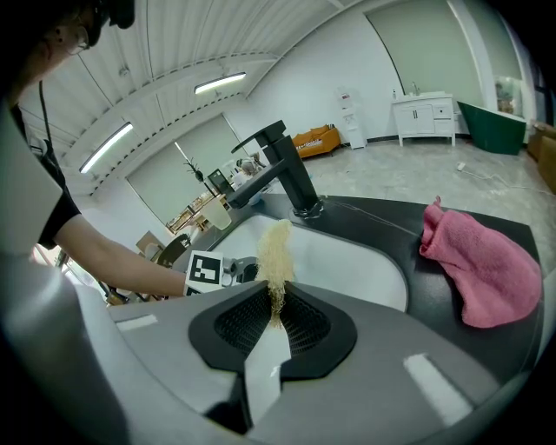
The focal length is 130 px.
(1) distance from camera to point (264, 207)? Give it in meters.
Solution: Around 0.419 meters
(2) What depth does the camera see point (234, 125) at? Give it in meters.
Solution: Around 3.613 meters
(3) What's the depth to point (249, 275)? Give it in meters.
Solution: Around 0.287 meters
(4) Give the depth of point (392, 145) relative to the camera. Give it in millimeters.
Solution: Around 1761 millimeters
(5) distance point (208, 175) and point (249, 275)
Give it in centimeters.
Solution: Around 413.0 centimeters
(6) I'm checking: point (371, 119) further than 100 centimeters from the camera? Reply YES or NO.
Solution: YES
